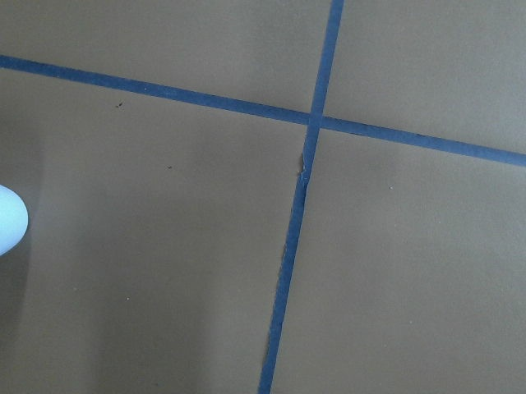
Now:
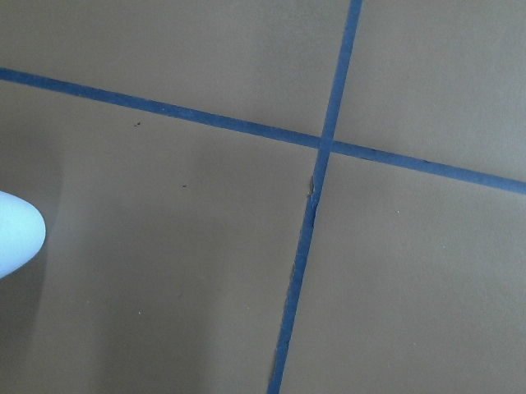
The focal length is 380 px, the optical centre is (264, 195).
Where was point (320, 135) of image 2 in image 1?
[309, 110]
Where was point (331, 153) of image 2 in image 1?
[321, 129]
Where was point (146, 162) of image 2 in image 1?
[130, 144]
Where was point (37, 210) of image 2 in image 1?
[19, 197]
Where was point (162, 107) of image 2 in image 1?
[144, 87]
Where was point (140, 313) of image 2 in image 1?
[129, 299]
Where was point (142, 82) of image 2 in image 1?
[122, 61]
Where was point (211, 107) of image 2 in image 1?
[195, 85]
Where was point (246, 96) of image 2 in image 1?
[231, 72]
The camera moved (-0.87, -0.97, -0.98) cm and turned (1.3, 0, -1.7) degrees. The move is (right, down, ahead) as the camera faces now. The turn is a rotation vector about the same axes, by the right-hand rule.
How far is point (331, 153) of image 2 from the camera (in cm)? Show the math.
Same point in image 1: (321, 129)
Lens distortion: small
Corrected for the turn = (321, 129) rotated by (-1.3, 0, 1.7) degrees = (323, 140)
Shift in y = 140 - 153 = -13 px
Pixels from centre = 140 - 195 = -55 px
Depth = (focal length · move down - pixels from centre · move ahead) / shift = (380 · (-0.97) - (-55) · (-0.98)) / (-13) = (-368.6 - 53.9) / (-13) = -422.5 / (-13) = 32.5 cm
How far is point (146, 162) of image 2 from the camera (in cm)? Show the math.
Same point in image 1: (130, 144)
Lens distortion: small
Corrected for the turn = (130, 144) rotated by (-1.3, 0, 1.7) degrees = (132, 149)
Shift in x = 132 - 146 = -14 px
Pixels from centre = 132 - 264 = -132 px
Depth = (focal length · move right - pixels from centre · move ahead) / shift = (380 · (-0.87) - (-132) · (-0.98)) / (-14) = (-330.6 - 129.36) / (-14) = -459.96 / (-14) = 32.9 cm
